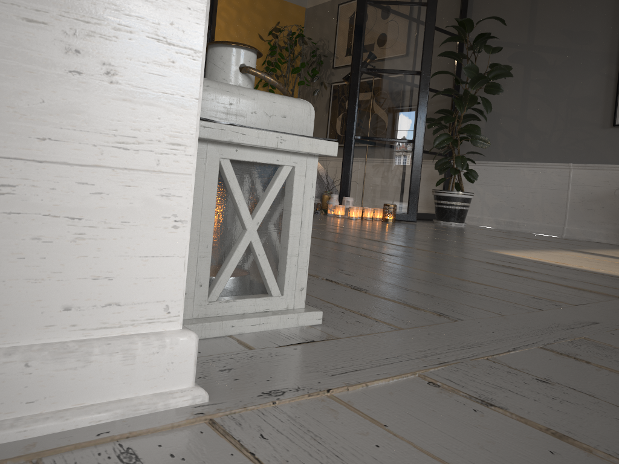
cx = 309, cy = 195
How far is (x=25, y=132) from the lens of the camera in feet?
1.54

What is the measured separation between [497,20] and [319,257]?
3.99 metres

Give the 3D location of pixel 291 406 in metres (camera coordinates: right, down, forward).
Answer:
(-0.02, 0.23, 0.59)

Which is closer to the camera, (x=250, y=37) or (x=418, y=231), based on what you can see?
(x=418, y=231)

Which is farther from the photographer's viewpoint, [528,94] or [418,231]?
[528,94]

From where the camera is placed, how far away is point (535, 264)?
2179 millimetres

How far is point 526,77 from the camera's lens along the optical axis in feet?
15.3

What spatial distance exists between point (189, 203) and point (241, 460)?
0.83 feet

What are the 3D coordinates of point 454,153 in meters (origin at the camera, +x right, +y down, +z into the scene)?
(1.27, -0.36, 4.67)

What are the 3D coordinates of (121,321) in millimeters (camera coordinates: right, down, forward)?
(-188, 126, 535)

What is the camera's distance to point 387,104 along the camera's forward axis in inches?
171

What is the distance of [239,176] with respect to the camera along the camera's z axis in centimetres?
87

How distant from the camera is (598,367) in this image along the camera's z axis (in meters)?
0.84

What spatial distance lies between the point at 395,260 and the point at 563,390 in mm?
1224

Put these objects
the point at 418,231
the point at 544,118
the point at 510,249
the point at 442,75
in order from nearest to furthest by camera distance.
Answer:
the point at 510,249
the point at 418,231
the point at 544,118
the point at 442,75

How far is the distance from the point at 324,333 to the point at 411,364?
17 centimetres

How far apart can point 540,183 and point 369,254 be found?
10.00ft

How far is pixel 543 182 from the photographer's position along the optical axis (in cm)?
449

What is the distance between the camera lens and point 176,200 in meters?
0.56

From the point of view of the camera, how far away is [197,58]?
563 millimetres

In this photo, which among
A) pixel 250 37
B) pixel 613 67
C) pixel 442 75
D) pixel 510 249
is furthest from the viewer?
pixel 250 37

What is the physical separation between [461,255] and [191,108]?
73.7 inches

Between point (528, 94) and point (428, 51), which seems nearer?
point (428, 51)
